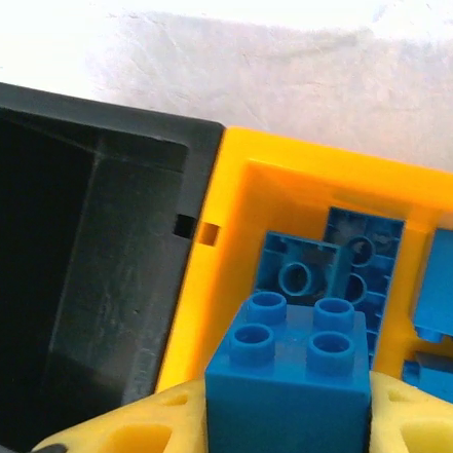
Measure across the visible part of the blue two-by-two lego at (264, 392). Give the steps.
Real size ≈ 3.1 cm
Edges: (205, 392), (370, 392)
Apparent size = 370 - 205 = 165 px
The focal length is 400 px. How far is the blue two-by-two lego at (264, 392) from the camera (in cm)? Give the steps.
Depth = focal length * real size / apparent size = 400 * 3.1 / 165 = 7.5 cm
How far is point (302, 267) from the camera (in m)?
0.15
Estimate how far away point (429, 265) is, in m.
0.15
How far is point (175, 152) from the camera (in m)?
0.15
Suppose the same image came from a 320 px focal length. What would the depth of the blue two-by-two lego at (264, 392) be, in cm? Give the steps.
Depth = focal length * real size / apparent size = 320 * 3.1 / 165 = 6.0 cm
